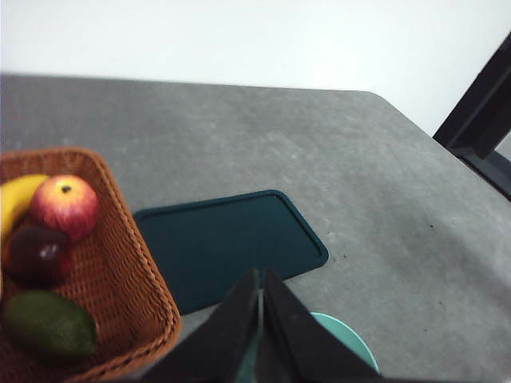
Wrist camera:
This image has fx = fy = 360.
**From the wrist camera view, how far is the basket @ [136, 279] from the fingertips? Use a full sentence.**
The gap from the gripper tips to the basket @ [136, 279] is around 0.297m.

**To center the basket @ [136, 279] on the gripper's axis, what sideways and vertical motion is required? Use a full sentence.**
The sideways and vertical offset from the gripper's axis to the basket @ [136, 279] is 0.132m to the left and 0.149m down.

